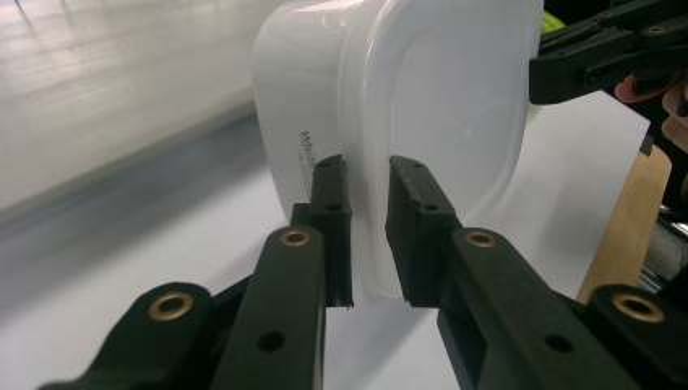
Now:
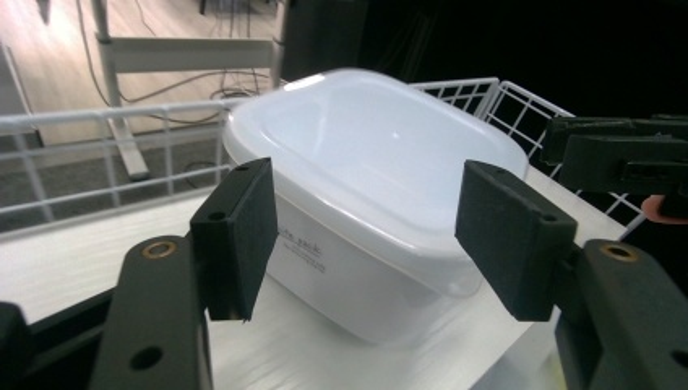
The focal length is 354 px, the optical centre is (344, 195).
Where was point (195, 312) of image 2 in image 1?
on the gripper
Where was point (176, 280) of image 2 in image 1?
on the gripper
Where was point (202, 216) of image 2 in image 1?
on the gripper
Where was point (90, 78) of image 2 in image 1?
out of view
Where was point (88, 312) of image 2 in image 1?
on the gripper
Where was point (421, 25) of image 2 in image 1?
out of view
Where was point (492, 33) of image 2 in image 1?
out of view
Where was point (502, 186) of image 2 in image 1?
on the gripper
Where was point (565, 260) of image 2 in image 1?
on the gripper
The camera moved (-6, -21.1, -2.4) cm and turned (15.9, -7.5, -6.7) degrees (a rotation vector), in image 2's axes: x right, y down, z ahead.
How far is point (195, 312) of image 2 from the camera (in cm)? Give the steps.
In image 1: it moves with the camera, so can't triangulate
Estimated depth ≈ 5.8 cm
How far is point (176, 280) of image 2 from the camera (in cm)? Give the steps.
In image 1: it moves with the camera, so can't triangulate
Estimated depth ≈ 6.5 cm
